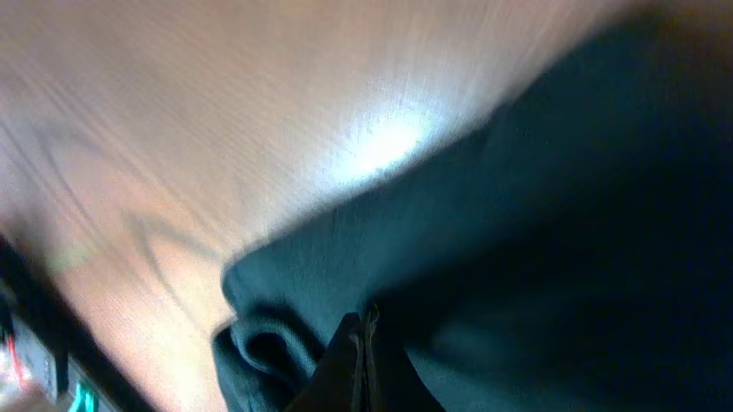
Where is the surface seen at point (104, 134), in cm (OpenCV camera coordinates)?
(-15.6, -4.2, 22.3)

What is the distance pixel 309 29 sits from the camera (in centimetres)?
13.5

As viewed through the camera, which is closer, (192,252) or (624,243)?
(624,243)

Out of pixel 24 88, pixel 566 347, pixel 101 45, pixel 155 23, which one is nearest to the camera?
pixel 566 347

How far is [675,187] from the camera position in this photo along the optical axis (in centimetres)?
9.2

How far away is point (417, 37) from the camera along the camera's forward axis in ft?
0.386

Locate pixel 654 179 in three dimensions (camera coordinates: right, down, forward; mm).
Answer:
(74, -6, 93)

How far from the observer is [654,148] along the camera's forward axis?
92mm

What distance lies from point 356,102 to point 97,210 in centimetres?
22.1

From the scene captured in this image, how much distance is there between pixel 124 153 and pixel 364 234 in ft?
0.541

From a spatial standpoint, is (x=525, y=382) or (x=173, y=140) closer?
(x=525, y=382)

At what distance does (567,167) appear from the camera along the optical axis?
0.339 feet

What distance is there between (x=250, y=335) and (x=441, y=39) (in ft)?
0.513

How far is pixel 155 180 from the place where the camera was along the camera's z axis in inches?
8.30

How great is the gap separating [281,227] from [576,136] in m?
0.123

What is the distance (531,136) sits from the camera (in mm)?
106

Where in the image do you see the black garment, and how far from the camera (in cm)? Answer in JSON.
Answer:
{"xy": [550, 229], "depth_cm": 11.0}

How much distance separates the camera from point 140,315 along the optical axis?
26.8cm
